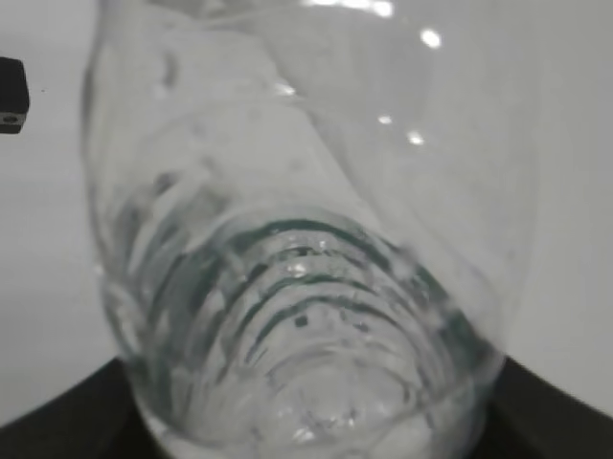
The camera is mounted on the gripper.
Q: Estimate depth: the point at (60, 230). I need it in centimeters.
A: 36.2 centimeters
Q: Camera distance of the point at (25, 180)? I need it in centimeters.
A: 36.7 centimeters
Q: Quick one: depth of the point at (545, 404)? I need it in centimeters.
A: 7.1 centimeters
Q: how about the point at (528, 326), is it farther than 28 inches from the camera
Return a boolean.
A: false
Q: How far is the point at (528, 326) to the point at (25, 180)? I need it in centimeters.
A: 47.1 centimeters
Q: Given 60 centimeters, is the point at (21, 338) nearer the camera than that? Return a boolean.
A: true
